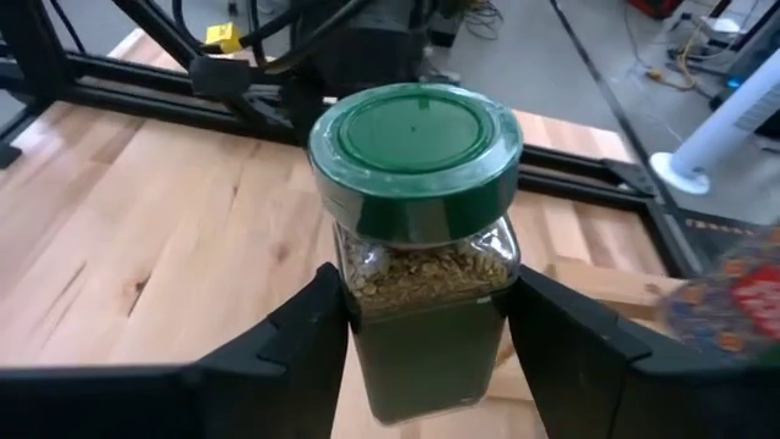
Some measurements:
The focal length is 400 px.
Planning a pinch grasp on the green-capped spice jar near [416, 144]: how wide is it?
About 4.1 cm.
